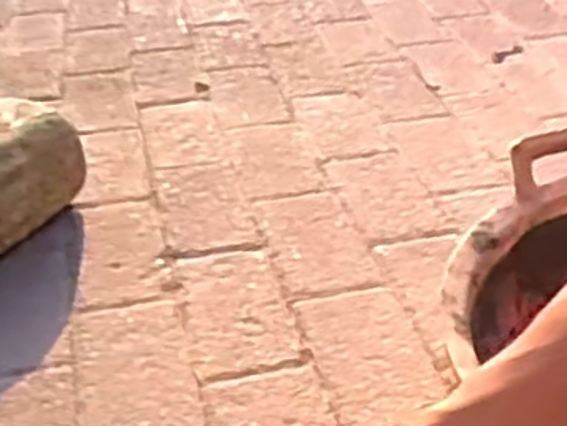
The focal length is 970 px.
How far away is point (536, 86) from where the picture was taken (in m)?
1.293

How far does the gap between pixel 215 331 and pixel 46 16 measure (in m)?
0.913

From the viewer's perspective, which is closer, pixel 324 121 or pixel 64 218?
pixel 64 218

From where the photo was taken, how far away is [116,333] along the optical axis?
34.36 inches

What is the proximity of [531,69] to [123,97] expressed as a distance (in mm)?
568

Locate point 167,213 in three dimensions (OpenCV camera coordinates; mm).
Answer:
(-124, 1, 1040)

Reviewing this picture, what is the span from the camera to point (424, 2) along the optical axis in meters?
1.555

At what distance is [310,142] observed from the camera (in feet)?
3.874

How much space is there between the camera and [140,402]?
0.789m

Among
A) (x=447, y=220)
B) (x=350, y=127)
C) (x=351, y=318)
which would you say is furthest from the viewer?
(x=350, y=127)

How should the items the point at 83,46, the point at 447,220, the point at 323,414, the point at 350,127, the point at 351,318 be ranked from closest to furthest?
the point at 323,414 < the point at 351,318 < the point at 447,220 < the point at 350,127 < the point at 83,46

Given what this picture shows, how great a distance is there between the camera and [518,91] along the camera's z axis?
1.283 metres

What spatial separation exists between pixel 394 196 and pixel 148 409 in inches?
15.70

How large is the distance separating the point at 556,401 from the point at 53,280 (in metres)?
0.669

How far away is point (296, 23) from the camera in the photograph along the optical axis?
59.48 inches

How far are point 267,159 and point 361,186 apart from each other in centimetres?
13.8

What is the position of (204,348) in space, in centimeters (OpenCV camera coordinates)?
(-6.9, 11.8, 84.6)

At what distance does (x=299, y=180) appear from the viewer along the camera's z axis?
1102 mm

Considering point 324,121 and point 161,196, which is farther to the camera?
point 324,121

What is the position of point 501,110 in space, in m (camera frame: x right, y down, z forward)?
(0.279, -0.131, 1.231)

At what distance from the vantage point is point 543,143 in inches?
28.83

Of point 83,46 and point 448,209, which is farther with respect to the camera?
point 83,46

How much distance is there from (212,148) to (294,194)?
0.150 metres
